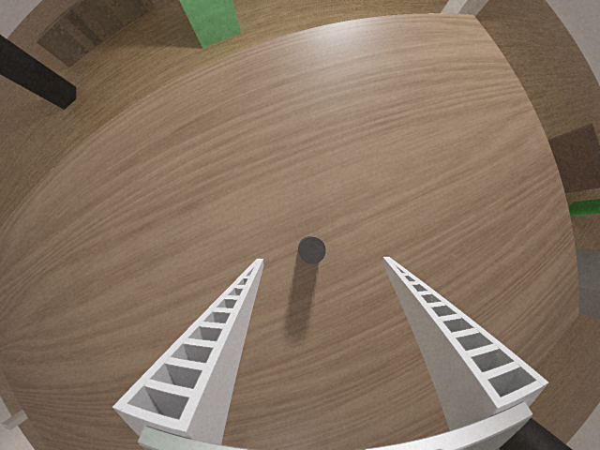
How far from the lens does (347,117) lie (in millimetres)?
228

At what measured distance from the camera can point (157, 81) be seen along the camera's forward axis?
42.75 inches

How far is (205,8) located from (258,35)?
35.1 cm

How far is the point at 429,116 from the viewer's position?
0.230 meters

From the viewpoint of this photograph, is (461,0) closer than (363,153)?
No

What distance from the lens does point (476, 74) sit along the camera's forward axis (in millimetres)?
234

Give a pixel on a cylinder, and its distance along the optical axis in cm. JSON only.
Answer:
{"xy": [311, 249], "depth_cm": 19.1}

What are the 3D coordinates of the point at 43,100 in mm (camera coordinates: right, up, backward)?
(-2024, 980, -1067)

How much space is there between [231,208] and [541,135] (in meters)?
0.437

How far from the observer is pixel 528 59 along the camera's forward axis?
1.152 metres

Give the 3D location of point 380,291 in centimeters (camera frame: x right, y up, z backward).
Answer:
(7.6, -6.2, -22.5)

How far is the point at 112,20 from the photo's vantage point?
97.1 cm

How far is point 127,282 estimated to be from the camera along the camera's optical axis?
220mm

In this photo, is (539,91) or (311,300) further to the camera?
(539,91)

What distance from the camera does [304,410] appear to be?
0.220 meters

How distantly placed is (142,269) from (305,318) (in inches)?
6.68

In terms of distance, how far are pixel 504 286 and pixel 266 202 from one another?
0.292 m
